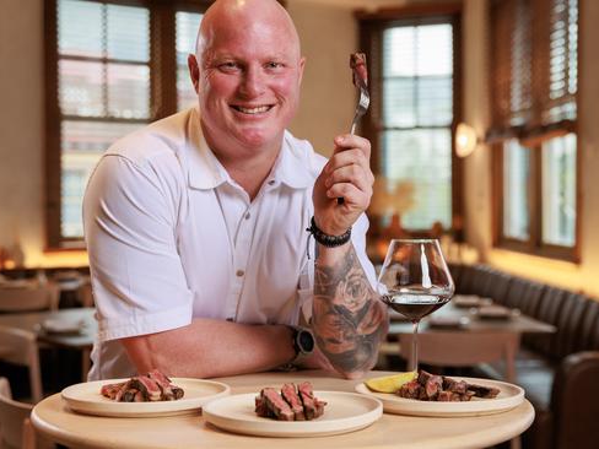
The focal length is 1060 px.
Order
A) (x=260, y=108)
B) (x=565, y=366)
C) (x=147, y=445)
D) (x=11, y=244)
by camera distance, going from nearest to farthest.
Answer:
1. (x=147, y=445)
2. (x=260, y=108)
3. (x=565, y=366)
4. (x=11, y=244)

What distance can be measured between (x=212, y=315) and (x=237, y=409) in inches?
23.0

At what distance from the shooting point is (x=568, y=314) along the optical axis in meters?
6.41

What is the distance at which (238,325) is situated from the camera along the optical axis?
198 cm

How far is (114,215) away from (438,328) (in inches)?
147

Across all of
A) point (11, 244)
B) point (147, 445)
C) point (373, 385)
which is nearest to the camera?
point (147, 445)

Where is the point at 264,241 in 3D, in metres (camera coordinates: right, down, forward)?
(-0.07, 0.03, 2.10)

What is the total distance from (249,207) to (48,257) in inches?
273

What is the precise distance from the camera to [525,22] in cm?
797

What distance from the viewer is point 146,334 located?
6.08 ft

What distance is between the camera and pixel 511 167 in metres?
8.67

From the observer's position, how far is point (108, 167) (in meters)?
1.94

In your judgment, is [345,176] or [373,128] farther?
[373,128]

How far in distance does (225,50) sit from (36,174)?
7005 mm

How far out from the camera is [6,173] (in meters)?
8.51

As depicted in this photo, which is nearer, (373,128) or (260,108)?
(260,108)

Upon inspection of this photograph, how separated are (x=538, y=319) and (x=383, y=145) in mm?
3281

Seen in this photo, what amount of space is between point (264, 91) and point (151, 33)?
290 inches

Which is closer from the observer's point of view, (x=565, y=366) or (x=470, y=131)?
(x=565, y=366)

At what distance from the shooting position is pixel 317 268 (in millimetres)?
1933

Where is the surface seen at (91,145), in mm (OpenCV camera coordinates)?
(-1747, -665, 8893)

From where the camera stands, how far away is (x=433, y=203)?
976cm

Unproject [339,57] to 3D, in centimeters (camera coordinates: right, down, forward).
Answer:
(37, -155, 978)
